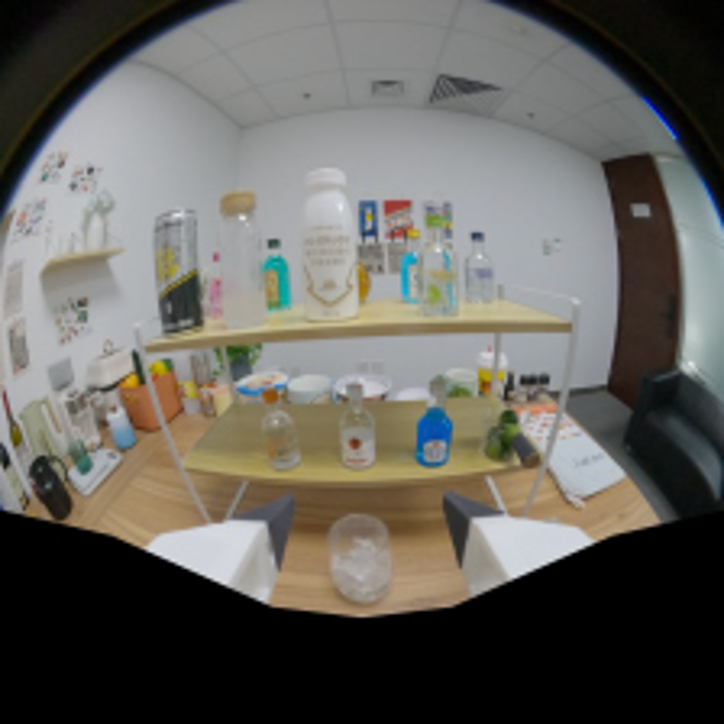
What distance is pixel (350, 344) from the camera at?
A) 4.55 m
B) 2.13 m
B
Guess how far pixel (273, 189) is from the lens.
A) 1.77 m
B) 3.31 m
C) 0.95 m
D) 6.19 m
A
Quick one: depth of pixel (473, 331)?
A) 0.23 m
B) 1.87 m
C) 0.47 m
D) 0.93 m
A
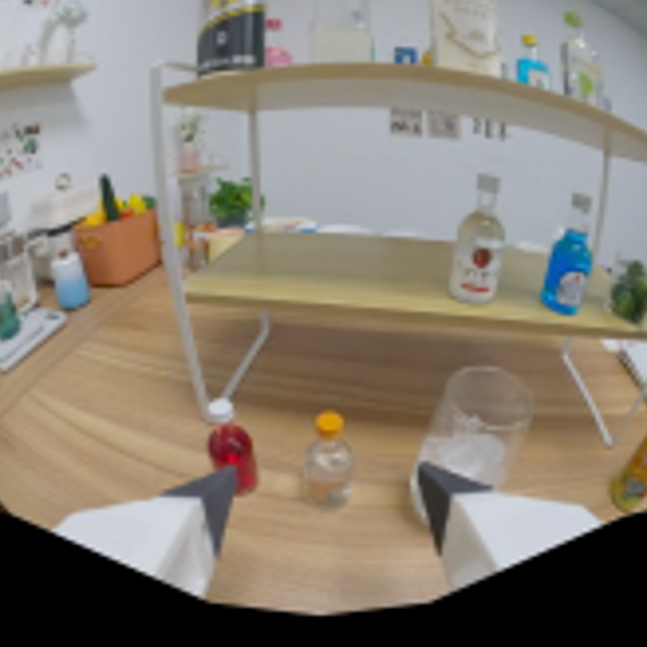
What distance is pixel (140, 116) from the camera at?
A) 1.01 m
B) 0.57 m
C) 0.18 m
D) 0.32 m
A
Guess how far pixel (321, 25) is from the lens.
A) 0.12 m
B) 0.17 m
B
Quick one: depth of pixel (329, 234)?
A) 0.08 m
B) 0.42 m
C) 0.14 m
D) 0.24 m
B
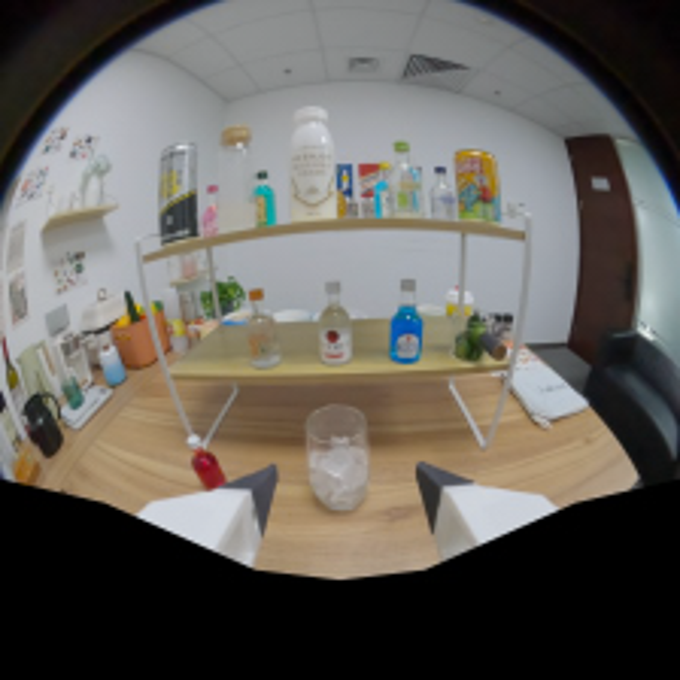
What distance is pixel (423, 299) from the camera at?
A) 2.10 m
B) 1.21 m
A
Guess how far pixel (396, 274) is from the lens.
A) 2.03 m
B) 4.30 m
A
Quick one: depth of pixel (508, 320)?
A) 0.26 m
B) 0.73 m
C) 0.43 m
B
